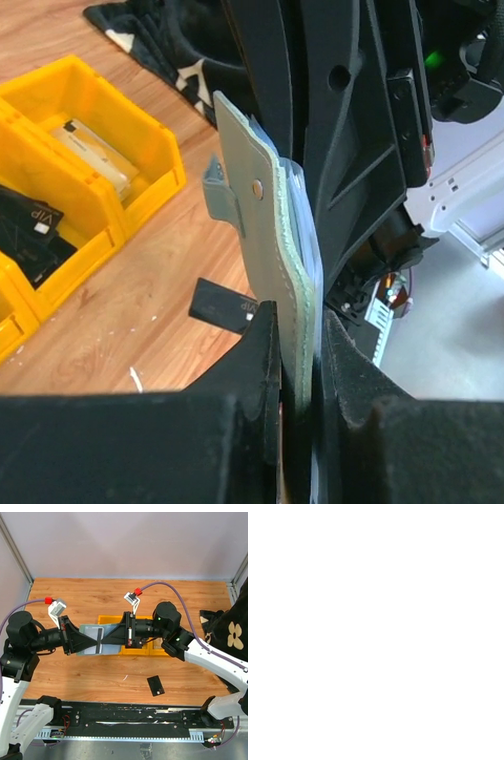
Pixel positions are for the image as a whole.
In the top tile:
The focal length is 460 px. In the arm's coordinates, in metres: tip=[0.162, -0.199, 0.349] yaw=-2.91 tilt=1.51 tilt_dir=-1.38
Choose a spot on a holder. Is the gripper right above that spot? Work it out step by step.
Holder: pixel (268, 232)
Going straight down, the gripper lands at: (101, 472)
Gap right in the picture ≈ -0.028 m (measured in the arm's xy plane; from this camera angle, the point appears right of the landing spot)
Gap up in the picture ≈ 0.003 m
Picture right, in the arm's axes = (cos(yaw), sin(yaw)) = (cos(-2.91), sin(-2.91)) = (-0.973, -0.230)
Picture up, in the arm's axes = (-sin(yaw), cos(yaw)) = (0.230, -0.973)
Move = gap right · picture right + gap up · picture up = -0.028 · (-0.973, -0.230) + 0.003 · (0.230, -0.973) = (0.028, 0.004) m
New position = tip + move = (0.162, -0.199) + (0.028, 0.004) = (0.190, -0.195) m
Distance to move = √(0.028² + 0.004²) = 0.028 m
Lined up (within 0.02 m)? 0.028 ≥ 0.02, so no
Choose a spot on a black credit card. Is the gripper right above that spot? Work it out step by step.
Black credit card: pixel (225, 304)
Going straight down, the gripper lands at: (101, 472)
Gap right in the picture ≈ 0.091 m
Gap up in the picture ≈ 0.193 m
Picture right, in the arm's axes = (cos(yaw), sin(yaw)) = (cos(-2.91), sin(-2.91)) = (-0.973, -0.230)
Picture up, in the arm's axes = (-sin(yaw), cos(yaw)) = (0.230, -0.973)
Move = gap right · picture right + gap up · picture up = 0.091 · (-0.973, -0.230) + 0.193 · (0.230, -0.973) = (-0.044, -0.209) m
New position = tip + move = (0.162, -0.199) + (-0.044, -0.209) = (0.118, -0.408) m
Distance to move = √((-0.044)² + (-0.209)²) = 0.214 m
Lined up (within 0.02 m)? 0.214 ≥ 0.02, so no
